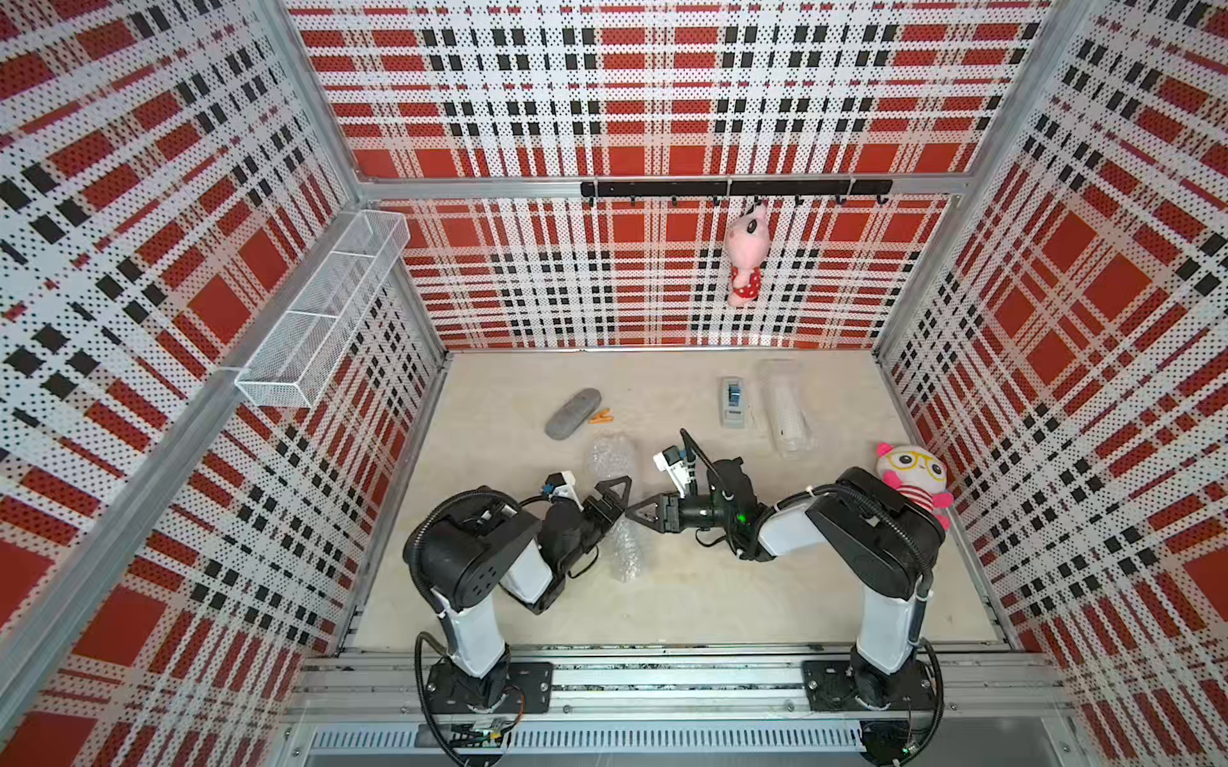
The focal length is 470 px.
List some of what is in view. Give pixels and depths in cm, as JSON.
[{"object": "grey tape dispenser", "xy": [733, 390], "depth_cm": 107.1}, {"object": "aluminium base rail", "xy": [371, 693], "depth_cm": 75.8}, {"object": "pink hanging plush toy", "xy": [745, 245], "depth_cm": 92.5}]
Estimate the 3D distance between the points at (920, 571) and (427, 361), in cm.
117.8
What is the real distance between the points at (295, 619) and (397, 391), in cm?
49.7
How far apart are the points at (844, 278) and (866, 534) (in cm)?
78.2
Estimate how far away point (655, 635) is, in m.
0.803
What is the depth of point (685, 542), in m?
0.908
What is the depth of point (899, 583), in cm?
48.5
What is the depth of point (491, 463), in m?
1.040
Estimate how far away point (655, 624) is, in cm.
81.5
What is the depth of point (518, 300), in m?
1.165
